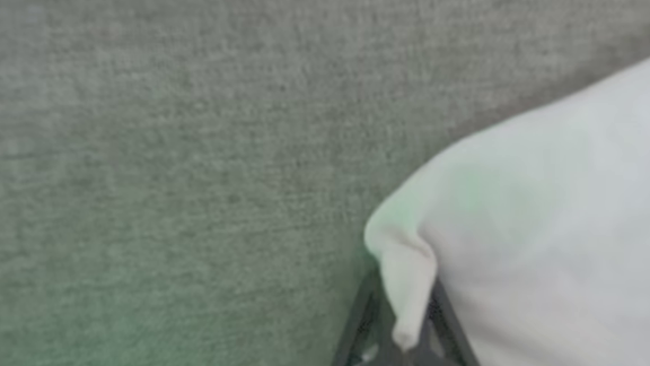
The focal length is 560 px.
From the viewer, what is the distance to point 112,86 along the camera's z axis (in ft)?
0.29

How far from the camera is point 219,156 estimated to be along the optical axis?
0.09m

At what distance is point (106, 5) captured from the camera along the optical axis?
0.295ft

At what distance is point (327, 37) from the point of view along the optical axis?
3.49 inches

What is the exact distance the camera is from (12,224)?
0.09m

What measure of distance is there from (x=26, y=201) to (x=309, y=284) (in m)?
0.04

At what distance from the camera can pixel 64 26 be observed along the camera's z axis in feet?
0.29

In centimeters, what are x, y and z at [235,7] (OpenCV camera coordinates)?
(-1.4, -2.7, 8.9)

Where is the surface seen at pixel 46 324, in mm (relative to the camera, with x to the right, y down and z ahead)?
(-41, 21, 88)

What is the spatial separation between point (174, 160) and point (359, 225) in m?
0.03

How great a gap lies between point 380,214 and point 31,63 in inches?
2.26

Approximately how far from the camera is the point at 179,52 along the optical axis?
0.293 feet

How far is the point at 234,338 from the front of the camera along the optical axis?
87 millimetres

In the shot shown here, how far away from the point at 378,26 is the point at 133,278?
54 millimetres

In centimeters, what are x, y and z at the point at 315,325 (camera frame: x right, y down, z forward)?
(-0.1, 2.2, 8.7)

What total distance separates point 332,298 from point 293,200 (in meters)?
0.02

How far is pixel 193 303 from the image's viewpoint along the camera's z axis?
0.09 meters

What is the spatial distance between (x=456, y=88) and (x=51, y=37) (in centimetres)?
6.3
